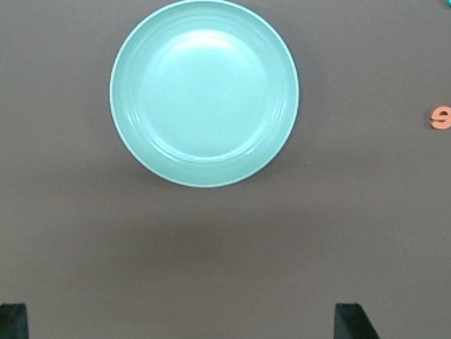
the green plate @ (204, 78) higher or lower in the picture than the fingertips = higher
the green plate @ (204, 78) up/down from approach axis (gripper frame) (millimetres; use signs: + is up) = 70
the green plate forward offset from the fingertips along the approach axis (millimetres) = 401
